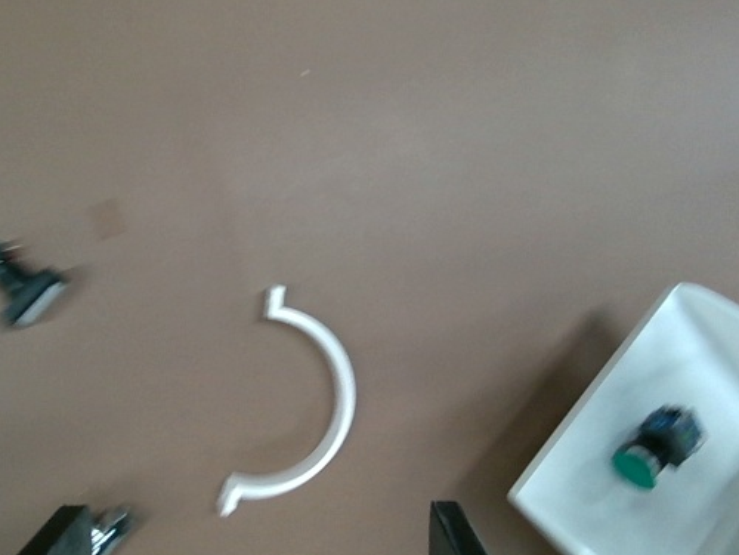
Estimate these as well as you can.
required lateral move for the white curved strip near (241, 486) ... Left
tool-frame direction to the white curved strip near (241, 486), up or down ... Down
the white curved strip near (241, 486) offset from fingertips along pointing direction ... 31.3 cm
